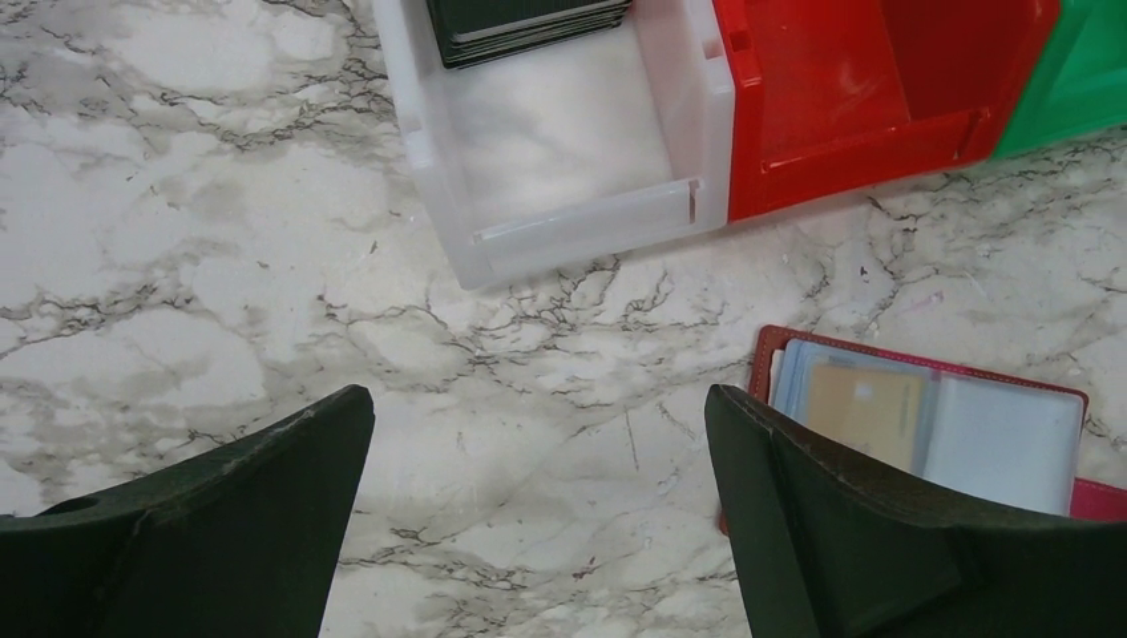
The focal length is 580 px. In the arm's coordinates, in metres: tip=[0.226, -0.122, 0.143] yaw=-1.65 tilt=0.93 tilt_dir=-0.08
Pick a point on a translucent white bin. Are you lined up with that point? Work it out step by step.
Translucent white bin: at (569, 138)
Where the gripper would land if it went straight down: (550, 381)
Error right in the image ≈ 0.010 m
Error up in the image ≈ 0.118 m
Image right, in the arm's axes = (cos(yaw), sin(yaw)) = (cos(-1.65), sin(-1.65)) = (-0.079, -0.997)
Image up, in the arm's axes = (-sin(yaw), cos(yaw)) = (0.997, -0.079)
Move = error right × image right + error up × image up = 0.010 × (-0.079, -0.997) + 0.118 × (0.997, -0.079) = (0.117, -0.019) m
Target = tip + move = (0.226, -0.122) + (0.117, -0.019) = (0.343, -0.141) m
Length of the move = √(0.117² + (-0.019)²) = 0.119 m
Lined up (within 0.02 m)? 0.119 ≥ 0.02, so no
